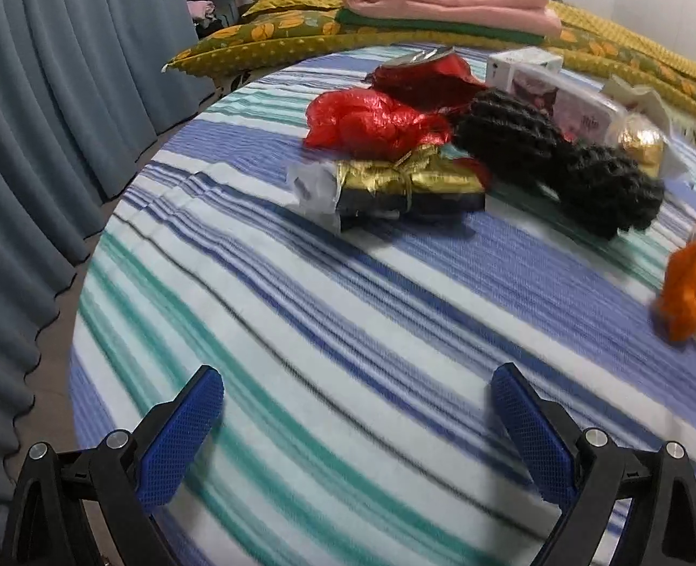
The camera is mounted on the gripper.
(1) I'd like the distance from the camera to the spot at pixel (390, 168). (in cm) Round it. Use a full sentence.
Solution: The distance between the lens and the spot at pixel (390, 168) is 15 centimetres.
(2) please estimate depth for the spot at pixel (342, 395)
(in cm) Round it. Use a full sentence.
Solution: The spot at pixel (342, 395) is at a depth of 12 centimetres.
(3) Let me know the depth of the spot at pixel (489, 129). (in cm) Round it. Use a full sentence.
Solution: The camera is separated from the spot at pixel (489, 129) by 15 centimetres.
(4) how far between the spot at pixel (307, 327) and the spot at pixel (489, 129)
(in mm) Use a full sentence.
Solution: The spot at pixel (307, 327) and the spot at pixel (489, 129) sit about 136 millimetres from each other.
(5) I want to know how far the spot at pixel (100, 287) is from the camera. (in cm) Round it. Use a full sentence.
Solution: The spot at pixel (100, 287) lies at roughly 16 centimetres from the camera.
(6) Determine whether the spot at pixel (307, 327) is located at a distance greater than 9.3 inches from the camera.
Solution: No.
